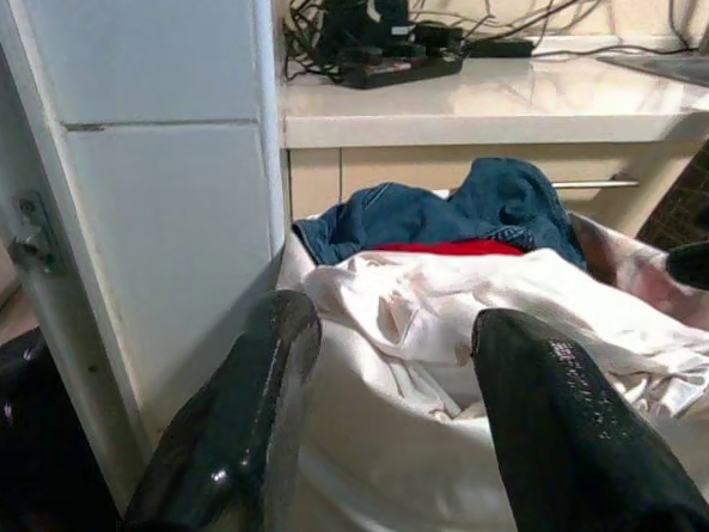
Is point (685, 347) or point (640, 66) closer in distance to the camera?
point (685, 347)

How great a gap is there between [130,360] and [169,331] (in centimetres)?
4.4

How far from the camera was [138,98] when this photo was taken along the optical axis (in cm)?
29.6

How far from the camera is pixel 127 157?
31.4 centimetres

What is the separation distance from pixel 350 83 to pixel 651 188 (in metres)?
0.454

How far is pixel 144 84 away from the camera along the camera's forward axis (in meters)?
0.293

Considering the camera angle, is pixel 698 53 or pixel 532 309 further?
pixel 698 53

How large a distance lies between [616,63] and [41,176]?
3.278 ft

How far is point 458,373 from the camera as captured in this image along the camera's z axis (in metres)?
0.287

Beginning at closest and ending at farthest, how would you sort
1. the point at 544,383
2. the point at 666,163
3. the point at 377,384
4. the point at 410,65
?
the point at 544,383
the point at 377,384
the point at 666,163
the point at 410,65

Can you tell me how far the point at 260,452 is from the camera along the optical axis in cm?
6.0

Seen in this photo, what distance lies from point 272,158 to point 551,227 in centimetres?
31.1

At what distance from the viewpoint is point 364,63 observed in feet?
2.423

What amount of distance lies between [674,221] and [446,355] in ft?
1.494

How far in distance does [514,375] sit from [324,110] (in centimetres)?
55.4

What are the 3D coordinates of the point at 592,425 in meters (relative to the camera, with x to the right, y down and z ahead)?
(0.031, 0.021, 0.063)

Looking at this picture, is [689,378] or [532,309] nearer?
[689,378]

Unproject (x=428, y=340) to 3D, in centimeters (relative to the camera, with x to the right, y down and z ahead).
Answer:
(4.4, 4.4, 28.9)

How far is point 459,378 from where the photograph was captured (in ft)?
0.932

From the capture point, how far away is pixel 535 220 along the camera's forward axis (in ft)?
1.636

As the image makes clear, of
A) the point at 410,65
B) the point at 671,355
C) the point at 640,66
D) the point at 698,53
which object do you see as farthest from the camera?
the point at 698,53

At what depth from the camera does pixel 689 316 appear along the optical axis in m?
0.404

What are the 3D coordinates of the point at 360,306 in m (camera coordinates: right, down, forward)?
(0.003, 0.024, 0.286)
